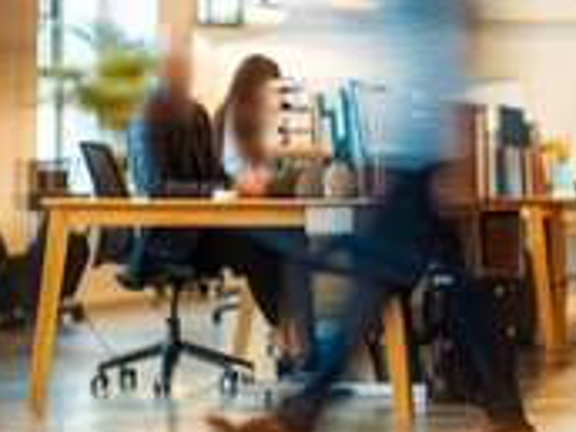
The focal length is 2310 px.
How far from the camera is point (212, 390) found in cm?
726

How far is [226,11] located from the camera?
49.1 ft

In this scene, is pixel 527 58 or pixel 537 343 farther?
pixel 527 58

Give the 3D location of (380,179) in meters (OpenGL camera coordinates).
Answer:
(0.20, 0.08, -5.06)

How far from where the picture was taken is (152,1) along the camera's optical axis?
9.91 m

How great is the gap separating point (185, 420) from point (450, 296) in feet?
3.43

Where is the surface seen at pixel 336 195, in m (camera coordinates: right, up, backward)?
(0.13, 0.05, -6.22)

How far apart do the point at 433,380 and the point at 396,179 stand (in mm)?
2209

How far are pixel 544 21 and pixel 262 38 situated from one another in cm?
219

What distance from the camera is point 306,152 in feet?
27.6

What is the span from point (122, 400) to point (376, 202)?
7.27ft

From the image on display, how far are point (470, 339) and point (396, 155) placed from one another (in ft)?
2.29

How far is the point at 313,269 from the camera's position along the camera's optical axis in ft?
22.2

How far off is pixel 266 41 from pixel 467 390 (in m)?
8.87

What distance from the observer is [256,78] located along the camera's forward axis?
6601 mm

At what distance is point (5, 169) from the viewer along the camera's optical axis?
1.63 metres

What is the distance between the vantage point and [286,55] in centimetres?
1548

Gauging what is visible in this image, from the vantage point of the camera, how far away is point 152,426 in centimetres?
611

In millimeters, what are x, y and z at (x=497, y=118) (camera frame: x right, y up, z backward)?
(749, 348, -8256)
